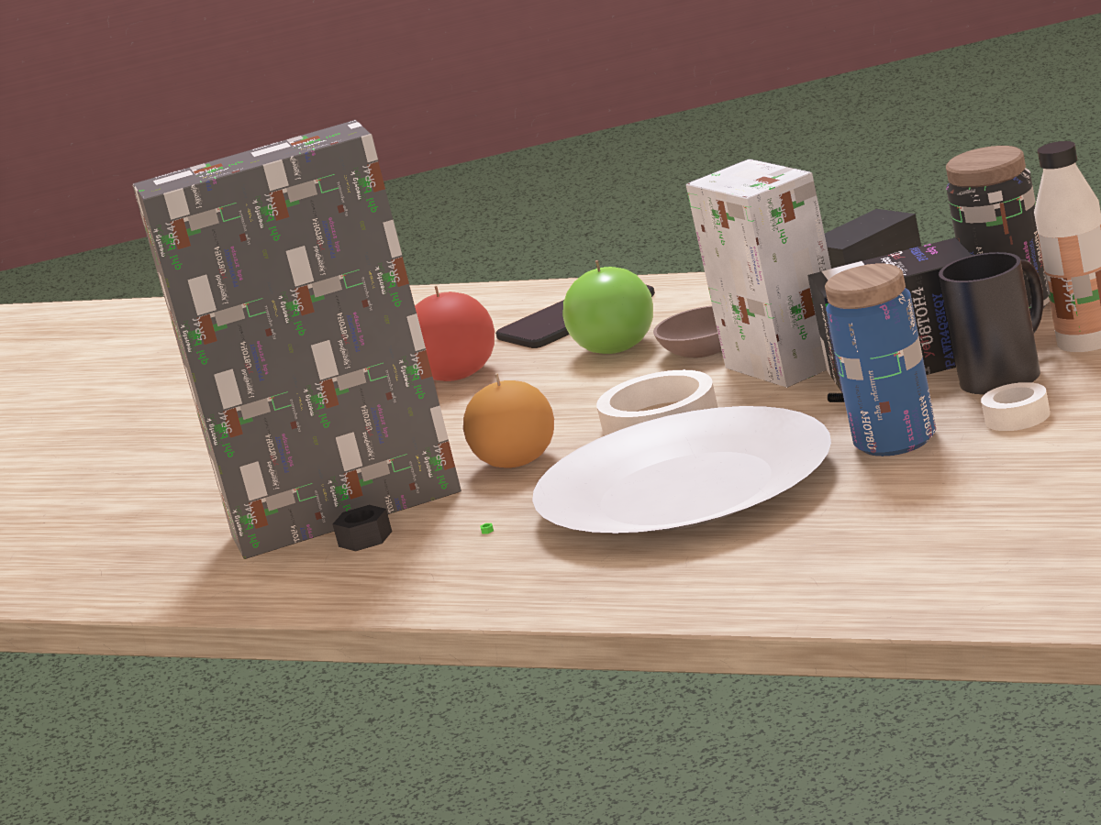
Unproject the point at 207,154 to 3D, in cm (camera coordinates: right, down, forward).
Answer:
(-65.3, -49.2, 576.7)

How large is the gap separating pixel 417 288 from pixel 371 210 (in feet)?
2.091

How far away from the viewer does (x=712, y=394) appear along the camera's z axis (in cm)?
248.7

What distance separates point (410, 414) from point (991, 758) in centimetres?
97.1

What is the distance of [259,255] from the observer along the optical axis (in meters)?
2.356

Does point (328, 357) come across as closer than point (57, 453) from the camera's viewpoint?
Yes

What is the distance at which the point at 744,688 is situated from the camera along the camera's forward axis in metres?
3.408

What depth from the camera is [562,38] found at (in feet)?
18.826

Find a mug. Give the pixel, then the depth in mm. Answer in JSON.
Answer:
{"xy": [992, 319], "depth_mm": 2374}

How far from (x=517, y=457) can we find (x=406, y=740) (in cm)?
108.7

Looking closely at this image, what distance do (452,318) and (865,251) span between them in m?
0.368

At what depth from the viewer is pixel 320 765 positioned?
3.466 metres

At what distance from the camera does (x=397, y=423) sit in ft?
7.958

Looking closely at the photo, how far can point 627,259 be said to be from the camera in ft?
16.396

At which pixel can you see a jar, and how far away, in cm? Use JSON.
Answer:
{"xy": [879, 359], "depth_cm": 229.1}

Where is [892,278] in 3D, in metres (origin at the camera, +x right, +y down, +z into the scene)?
(0.258, -0.101, 2.285)

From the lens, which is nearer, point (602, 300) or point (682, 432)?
point (682, 432)

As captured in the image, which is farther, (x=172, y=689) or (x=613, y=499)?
(x=172, y=689)

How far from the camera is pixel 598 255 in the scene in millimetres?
5056
